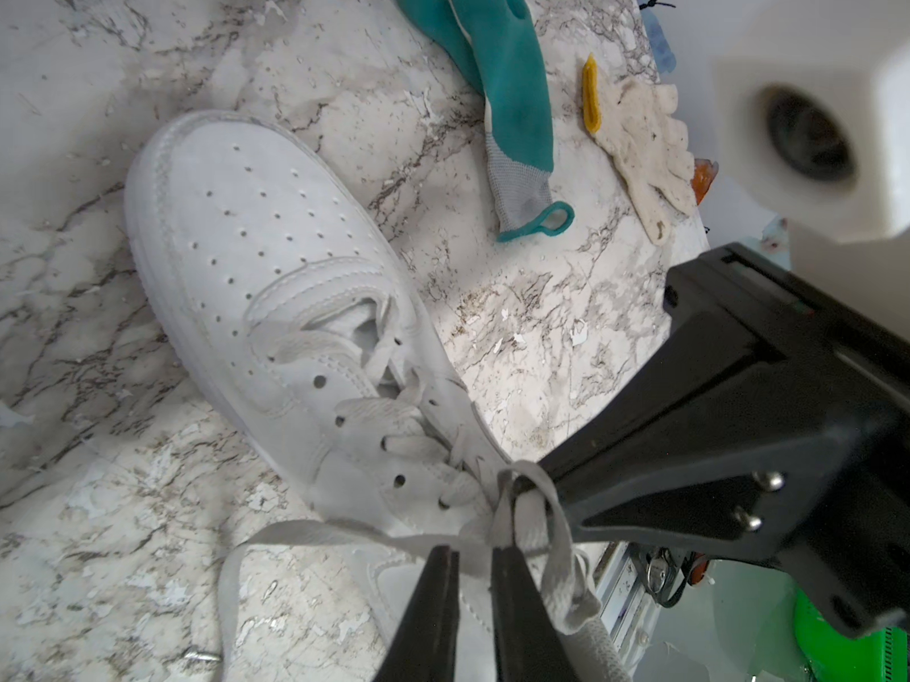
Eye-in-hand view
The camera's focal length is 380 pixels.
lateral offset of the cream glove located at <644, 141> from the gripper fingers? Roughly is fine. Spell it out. right by seventeen centimetres
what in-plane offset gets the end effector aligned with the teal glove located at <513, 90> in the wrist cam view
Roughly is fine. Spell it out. right by three centimetres, up by twelve centimetres
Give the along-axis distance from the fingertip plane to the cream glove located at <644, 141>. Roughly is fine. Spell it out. thirty-seven centimetres
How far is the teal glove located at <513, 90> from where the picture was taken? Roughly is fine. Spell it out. twenty-four centimetres
